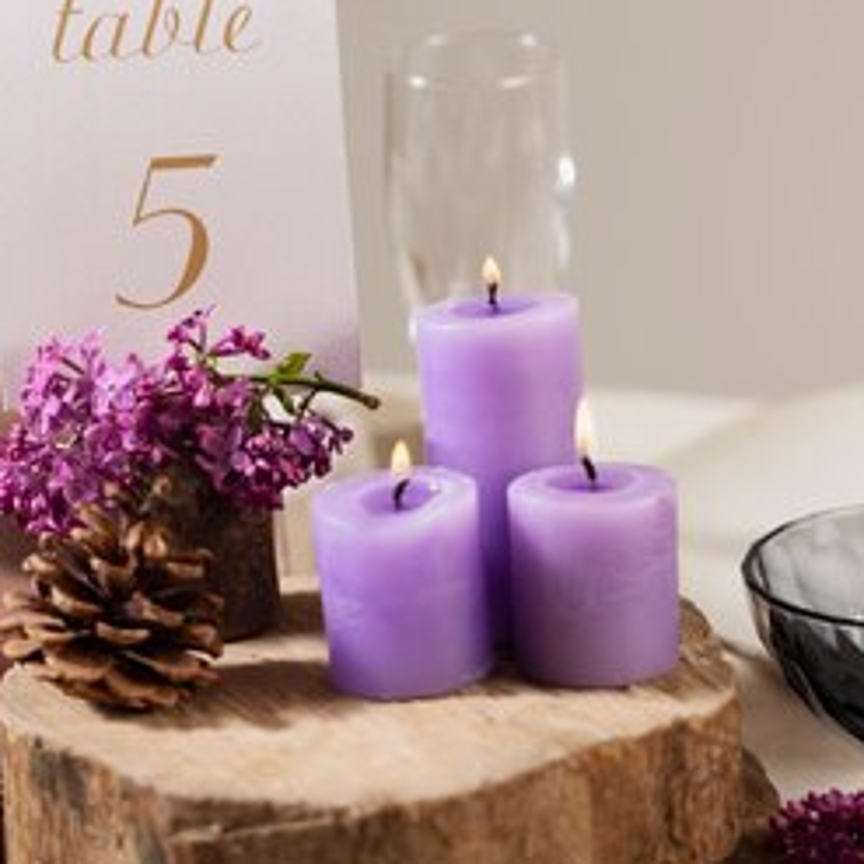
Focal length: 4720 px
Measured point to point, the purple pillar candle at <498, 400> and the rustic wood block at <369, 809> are 0.2 m apart.
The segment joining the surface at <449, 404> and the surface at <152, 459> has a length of 0.1 m.
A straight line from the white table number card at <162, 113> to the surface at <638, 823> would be 0.3 m long.
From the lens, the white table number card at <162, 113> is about 1.5 m away.
